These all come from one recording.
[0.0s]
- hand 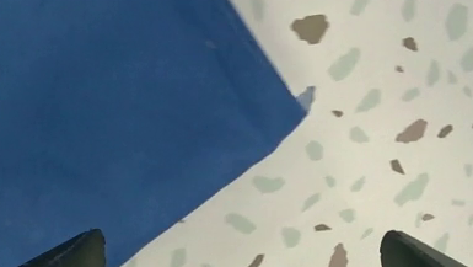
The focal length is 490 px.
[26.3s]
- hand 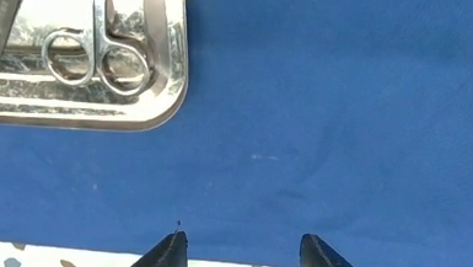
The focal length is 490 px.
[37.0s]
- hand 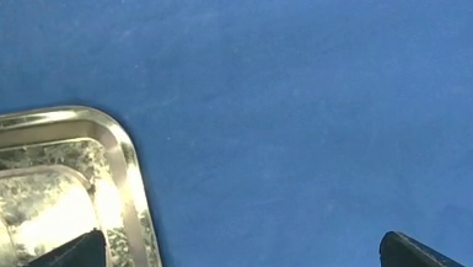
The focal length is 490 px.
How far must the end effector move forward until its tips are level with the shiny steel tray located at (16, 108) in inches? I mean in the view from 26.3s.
4.5
